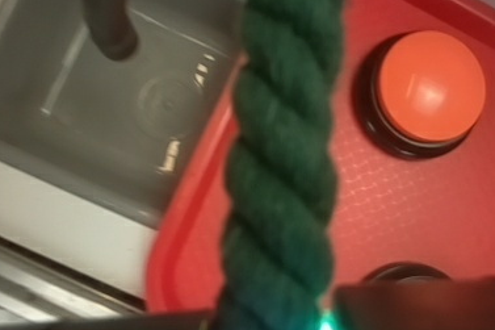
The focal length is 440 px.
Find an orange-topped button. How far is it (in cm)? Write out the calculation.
Position in the image: (430, 79)
Endpoints: (430, 32), (430, 142)
Size in the image = 142 - 32 = 110 px
Real size ≈ 6.5 cm
Distance from the camera = focal length · real size / size in the image = 440 · 6.5 / 110 = 26.0 cm
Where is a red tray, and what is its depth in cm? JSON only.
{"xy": [482, 209], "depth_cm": 29.2}
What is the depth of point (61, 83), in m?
0.290
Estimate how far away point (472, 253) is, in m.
0.291
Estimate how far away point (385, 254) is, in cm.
28.5
